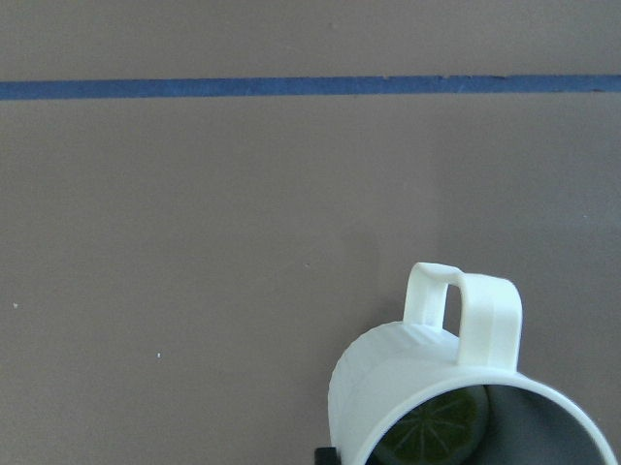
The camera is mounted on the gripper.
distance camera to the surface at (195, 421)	24cm
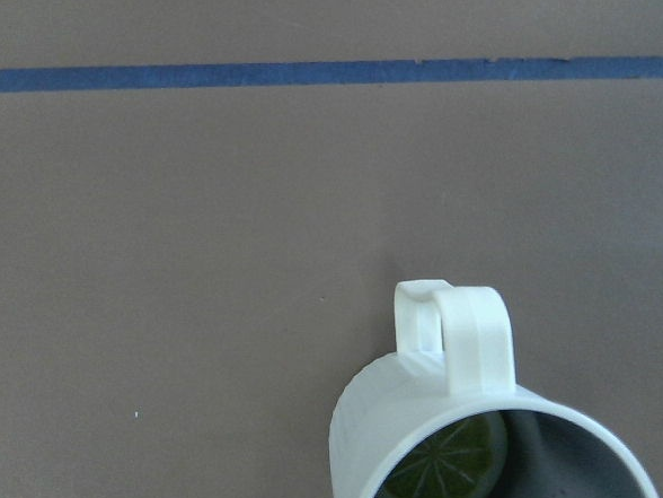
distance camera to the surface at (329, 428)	22cm
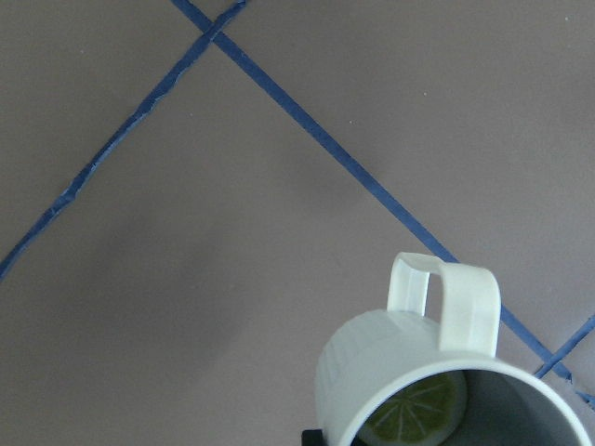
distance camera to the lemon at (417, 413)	18cm
